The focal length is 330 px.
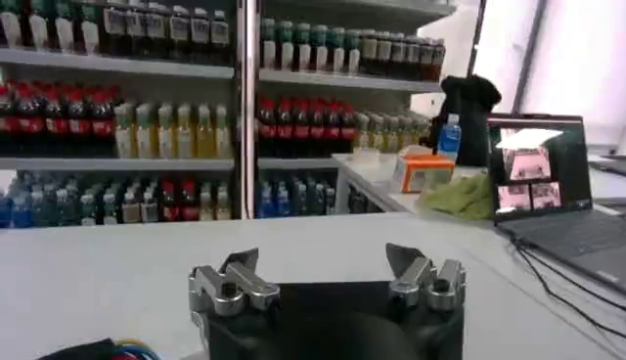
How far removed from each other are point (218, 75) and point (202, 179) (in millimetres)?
483

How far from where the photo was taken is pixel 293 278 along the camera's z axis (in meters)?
0.465

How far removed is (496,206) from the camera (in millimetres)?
692

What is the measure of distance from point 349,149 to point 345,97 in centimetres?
38.5

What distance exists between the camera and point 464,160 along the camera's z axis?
125.9 cm

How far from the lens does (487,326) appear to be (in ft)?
1.302

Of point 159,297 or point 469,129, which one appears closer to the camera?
point 159,297

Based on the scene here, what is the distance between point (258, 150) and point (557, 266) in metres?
1.027

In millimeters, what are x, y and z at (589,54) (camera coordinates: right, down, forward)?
(2012, -971, 2367)

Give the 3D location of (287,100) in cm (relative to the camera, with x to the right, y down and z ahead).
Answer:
(-13.5, -38.6, 146.0)

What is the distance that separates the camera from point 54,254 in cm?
46.9

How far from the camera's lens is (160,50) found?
1203 mm

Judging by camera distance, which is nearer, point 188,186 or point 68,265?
point 68,265

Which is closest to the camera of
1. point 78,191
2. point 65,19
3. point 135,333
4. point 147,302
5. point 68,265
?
point 135,333

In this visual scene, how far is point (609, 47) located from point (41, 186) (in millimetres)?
3612

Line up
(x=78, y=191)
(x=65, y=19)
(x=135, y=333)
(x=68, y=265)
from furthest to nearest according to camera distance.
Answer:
(x=78, y=191) → (x=65, y=19) → (x=68, y=265) → (x=135, y=333)

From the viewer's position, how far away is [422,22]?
5.473ft

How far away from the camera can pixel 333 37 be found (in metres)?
1.344

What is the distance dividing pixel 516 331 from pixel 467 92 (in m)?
1.133

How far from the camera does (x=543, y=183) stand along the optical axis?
75.2 centimetres

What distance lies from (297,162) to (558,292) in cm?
103.8

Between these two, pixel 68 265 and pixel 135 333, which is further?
pixel 68 265

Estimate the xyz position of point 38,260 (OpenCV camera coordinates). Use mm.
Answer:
(-394, 106, 453)
